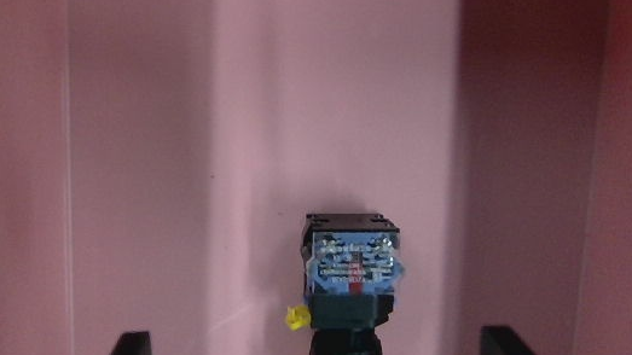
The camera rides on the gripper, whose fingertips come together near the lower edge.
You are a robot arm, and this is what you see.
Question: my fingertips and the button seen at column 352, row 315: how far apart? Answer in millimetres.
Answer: approx. 35 mm

